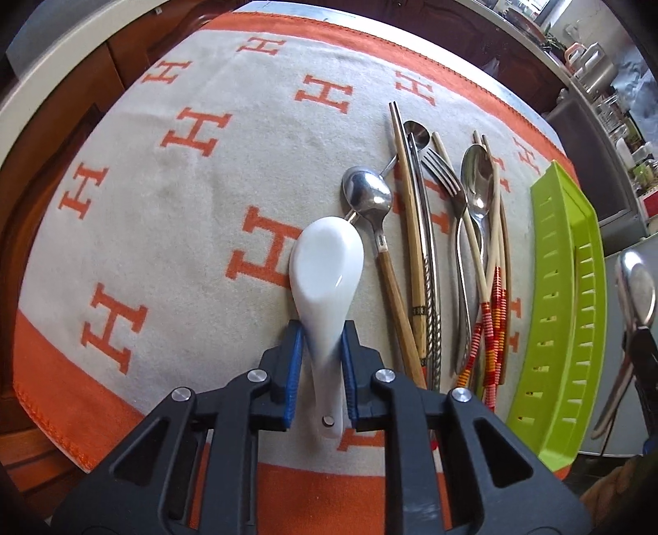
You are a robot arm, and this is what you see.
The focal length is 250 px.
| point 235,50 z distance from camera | 19.2 cm |
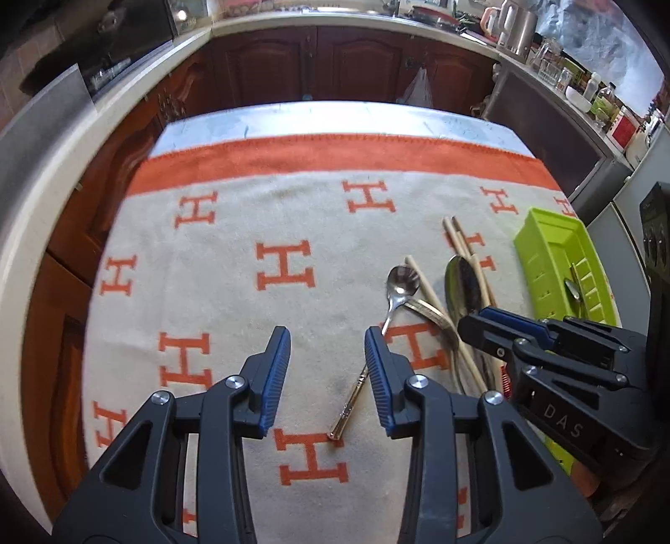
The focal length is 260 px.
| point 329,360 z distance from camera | 17.3 cm |
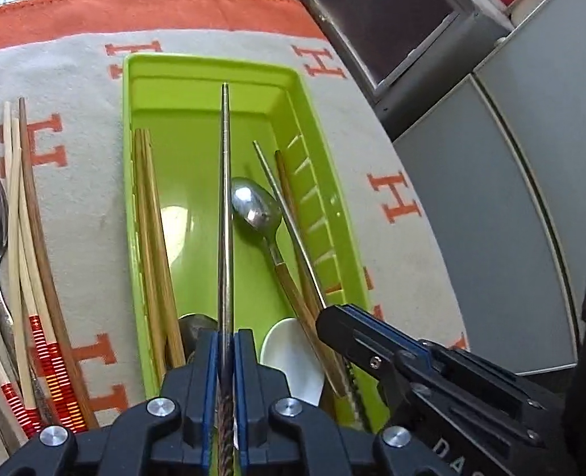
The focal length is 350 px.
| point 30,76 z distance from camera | 18.2 cm |
